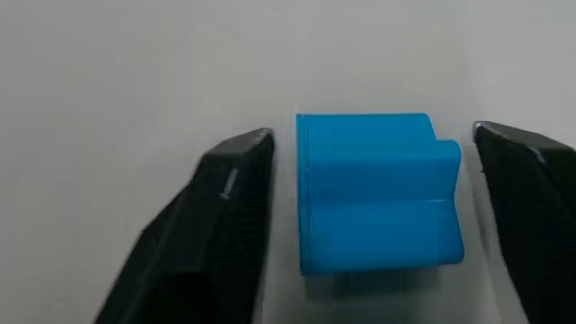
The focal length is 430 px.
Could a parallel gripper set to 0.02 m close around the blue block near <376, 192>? Nope.
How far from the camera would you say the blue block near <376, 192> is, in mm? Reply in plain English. In this image, the depth of the blue block near <376, 192> is roughly 83 mm.
